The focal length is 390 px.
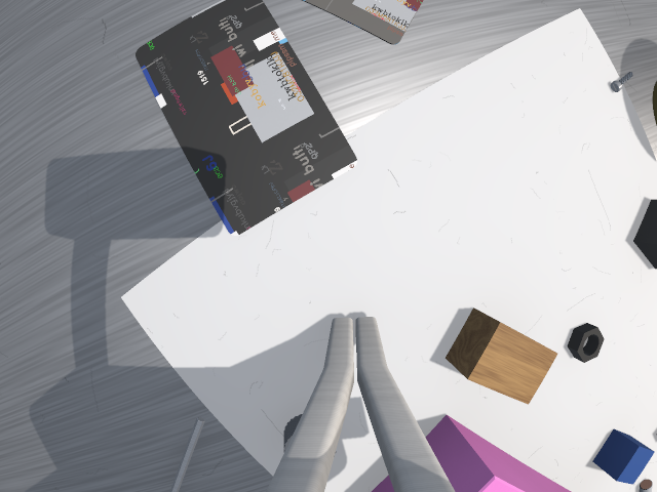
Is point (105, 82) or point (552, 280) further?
point (552, 280)

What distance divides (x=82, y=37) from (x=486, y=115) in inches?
6.81

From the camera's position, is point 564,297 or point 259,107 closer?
point 259,107

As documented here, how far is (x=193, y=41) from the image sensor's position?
0.129 m

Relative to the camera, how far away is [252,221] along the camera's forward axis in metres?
0.139

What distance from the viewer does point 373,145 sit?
0.462 ft

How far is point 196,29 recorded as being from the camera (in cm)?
12.9

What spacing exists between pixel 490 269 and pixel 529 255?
0.80 inches

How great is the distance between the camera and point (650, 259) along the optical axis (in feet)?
0.515

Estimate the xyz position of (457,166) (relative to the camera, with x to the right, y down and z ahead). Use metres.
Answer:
(0.050, -0.031, 0.145)

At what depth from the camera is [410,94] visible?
14.0cm

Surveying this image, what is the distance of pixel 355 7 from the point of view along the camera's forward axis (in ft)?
0.440

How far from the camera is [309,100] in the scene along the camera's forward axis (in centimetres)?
13.6

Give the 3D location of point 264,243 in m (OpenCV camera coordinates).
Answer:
(-0.023, -0.001, 0.141)

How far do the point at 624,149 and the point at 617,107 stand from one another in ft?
0.072

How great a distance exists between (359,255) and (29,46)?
0.175 meters
